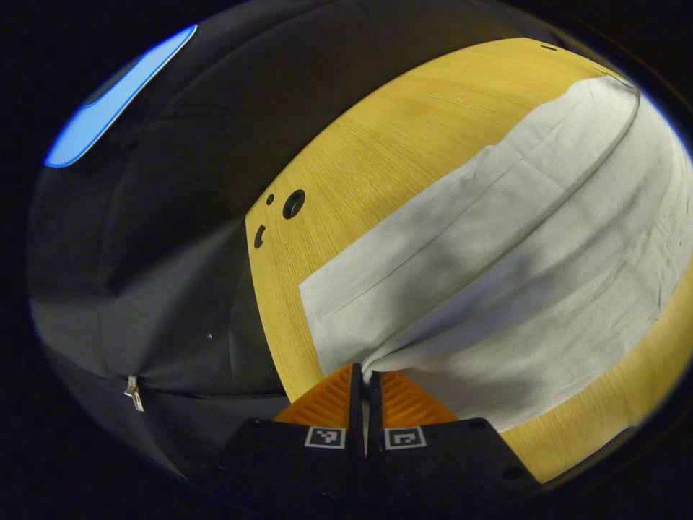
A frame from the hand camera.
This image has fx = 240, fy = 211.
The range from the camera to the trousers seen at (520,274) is 4.8 inches.
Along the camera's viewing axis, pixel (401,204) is 8.4 inches out.
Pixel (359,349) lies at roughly 7.5 inches from the camera.
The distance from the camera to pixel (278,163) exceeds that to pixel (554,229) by 10.9 inches.
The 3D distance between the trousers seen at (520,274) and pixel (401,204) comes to 5.2 inches.
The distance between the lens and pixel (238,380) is 18.2 inches.
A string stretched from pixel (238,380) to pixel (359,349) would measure 18.5 inches.
